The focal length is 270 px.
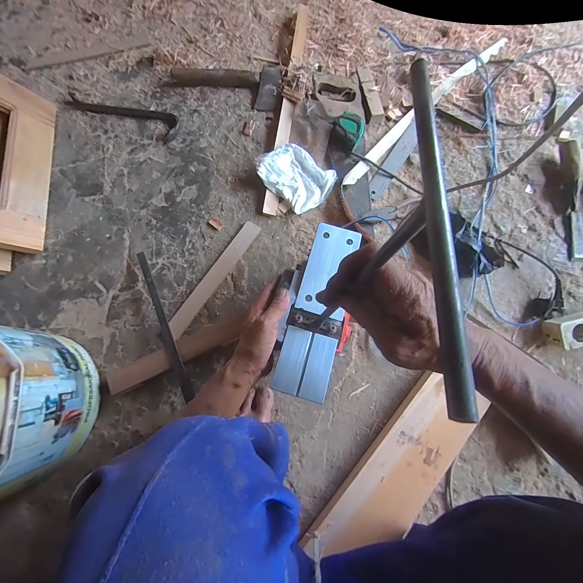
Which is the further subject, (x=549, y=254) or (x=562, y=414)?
(x=549, y=254)

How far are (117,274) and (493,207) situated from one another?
2.838 feet

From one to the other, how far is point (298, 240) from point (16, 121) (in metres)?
0.670

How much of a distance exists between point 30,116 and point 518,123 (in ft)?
3.816

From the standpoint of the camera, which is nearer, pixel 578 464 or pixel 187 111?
pixel 578 464

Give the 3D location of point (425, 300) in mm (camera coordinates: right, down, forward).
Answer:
(101, 7, 206)

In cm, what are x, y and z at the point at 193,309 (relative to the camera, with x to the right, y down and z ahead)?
(-20.0, 3.6, 56.1)

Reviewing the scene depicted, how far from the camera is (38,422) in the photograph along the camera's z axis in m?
0.390

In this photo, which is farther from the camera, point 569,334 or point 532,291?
point 532,291

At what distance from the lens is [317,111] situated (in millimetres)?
650

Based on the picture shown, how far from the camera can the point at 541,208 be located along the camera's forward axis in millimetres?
635

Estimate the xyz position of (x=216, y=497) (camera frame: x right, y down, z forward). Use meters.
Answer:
(-0.037, 0.100, 0.132)

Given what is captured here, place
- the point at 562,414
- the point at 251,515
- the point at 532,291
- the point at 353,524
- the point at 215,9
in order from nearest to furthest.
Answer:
the point at 251,515 → the point at 562,414 → the point at 353,524 → the point at 532,291 → the point at 215,9

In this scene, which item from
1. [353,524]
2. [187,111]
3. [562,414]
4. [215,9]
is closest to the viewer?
[562,414]

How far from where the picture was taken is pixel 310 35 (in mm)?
742

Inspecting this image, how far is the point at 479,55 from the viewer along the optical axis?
2.381 ft

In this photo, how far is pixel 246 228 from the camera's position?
59.5 centimetres

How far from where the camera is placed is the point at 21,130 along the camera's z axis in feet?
1.961

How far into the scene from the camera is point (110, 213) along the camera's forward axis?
62.0cm

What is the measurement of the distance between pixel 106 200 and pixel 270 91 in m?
0.478

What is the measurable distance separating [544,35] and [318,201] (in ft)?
2.660

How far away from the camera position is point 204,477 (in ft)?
0.450

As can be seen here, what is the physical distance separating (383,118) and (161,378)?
78.0 cm
